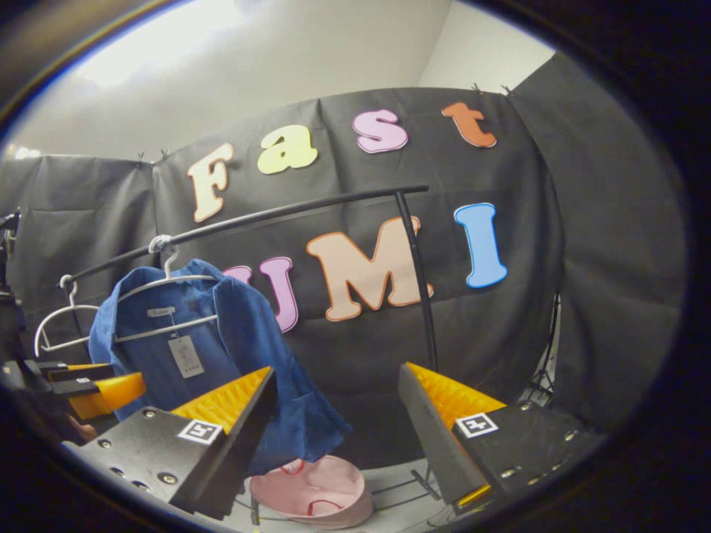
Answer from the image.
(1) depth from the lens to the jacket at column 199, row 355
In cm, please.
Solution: 36.1 cm.
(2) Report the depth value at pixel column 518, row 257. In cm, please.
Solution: 74.2 cm.
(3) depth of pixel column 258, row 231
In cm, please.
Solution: 77.6 cm.
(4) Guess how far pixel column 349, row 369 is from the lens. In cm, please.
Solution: 76.6 cm.
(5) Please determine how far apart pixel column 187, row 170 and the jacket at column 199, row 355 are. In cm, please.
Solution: 95.5 cm.
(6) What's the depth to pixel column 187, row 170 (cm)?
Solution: 80.7 cm.
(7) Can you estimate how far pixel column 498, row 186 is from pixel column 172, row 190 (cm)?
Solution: 140.1 cm.
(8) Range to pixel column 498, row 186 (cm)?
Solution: 76.0 cm.
